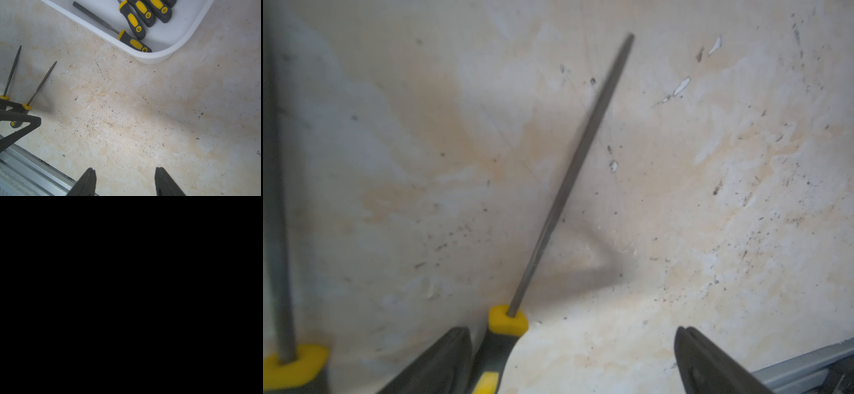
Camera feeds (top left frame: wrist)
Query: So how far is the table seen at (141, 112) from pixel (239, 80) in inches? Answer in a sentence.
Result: The segment joining the table seen at (141, 112) and pixel (239, 80) has a length of 5.6 inches.
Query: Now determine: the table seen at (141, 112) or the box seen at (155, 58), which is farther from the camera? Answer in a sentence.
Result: As for the table seen at (141, 112) and the box seen at (155, 58), the farther away is the table.
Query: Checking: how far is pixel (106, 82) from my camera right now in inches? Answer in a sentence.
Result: Looking through the camera, pixel (106, 82) is about 8.2 inches away.
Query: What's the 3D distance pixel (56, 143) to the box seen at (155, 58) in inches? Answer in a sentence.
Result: The distance of pixel (56, 143) from the box seen at (155, 58) is about 9.9 inches.
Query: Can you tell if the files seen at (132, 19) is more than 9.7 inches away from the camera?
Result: No
